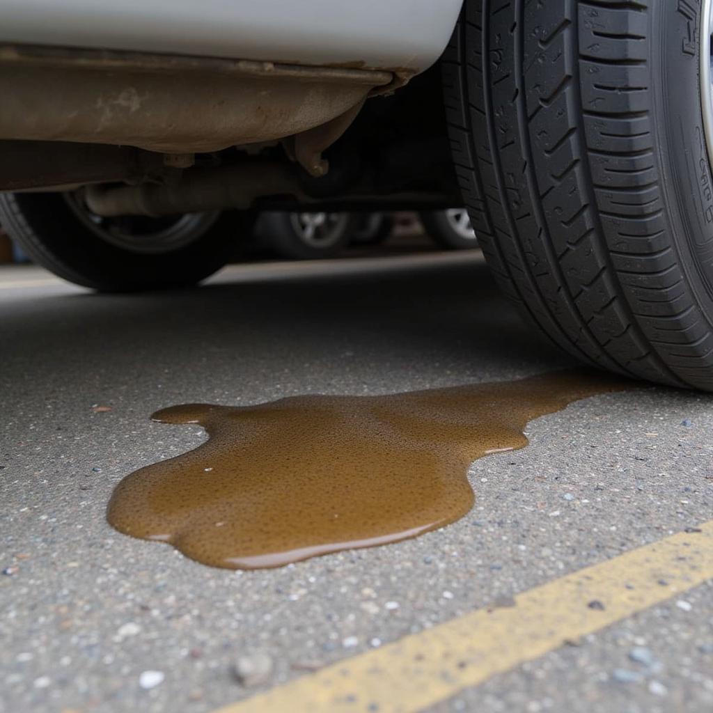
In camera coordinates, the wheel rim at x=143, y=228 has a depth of 126 in.
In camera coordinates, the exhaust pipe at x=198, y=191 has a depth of 97 in.
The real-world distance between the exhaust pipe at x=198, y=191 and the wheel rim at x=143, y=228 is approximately 30 in.
